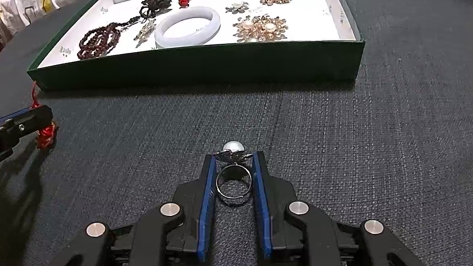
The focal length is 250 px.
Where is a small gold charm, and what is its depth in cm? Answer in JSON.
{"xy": [263, 28], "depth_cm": 20.1}
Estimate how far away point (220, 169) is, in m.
0.130
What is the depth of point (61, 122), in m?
0.186
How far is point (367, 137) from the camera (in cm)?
13.1
